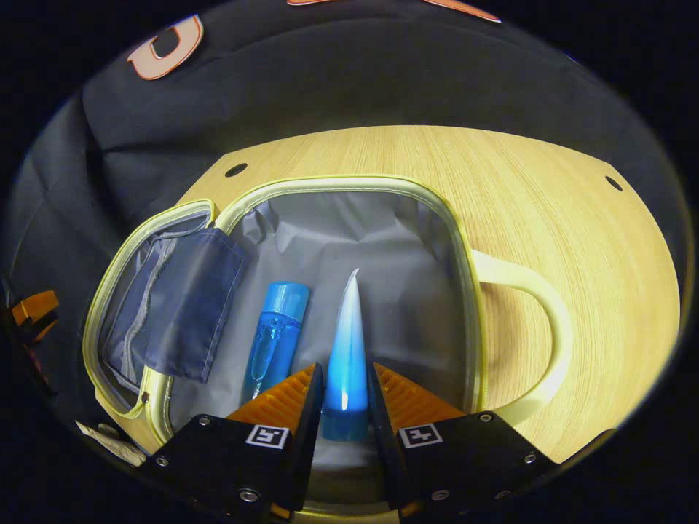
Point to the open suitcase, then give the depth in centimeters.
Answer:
(440, 218), 17.4 centimeters

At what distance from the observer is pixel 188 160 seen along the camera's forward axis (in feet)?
1.630

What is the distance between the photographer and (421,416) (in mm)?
77

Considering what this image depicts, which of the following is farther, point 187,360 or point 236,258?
point 236,258

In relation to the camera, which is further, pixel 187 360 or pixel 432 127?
pixel 432 127

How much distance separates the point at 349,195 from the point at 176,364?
22.5 cm

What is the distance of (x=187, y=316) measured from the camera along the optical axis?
14.8 centimetres

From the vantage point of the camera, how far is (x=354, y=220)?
238mm

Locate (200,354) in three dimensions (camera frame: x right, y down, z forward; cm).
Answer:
(-12.2, 8.5, 15.0)

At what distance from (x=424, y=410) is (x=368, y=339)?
100 mm

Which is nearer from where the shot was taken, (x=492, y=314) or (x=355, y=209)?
(x=492, y=314)

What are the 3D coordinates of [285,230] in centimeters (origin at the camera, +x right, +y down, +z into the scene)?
(-7.5, -4.3, 26.7)

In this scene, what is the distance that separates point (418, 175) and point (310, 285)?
231 mm

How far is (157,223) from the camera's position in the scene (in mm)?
266

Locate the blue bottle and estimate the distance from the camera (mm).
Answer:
(274,335), 164 mm

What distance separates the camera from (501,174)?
0.281m

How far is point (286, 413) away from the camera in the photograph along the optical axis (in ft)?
0.264

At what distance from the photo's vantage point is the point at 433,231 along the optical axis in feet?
0.632

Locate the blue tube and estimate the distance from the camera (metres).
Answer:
(344,363), 0.133 metres

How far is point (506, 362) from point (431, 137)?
0.416m
